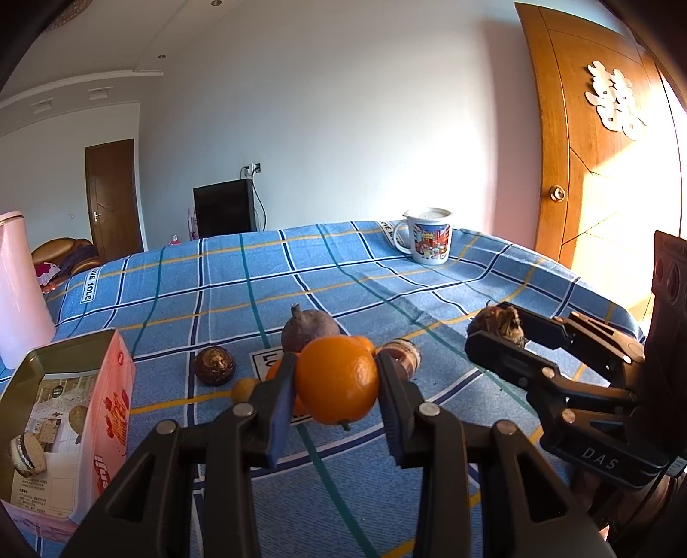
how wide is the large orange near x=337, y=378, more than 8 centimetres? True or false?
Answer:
False.
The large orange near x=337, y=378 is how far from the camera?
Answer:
I'd estimate 94 millimetres.
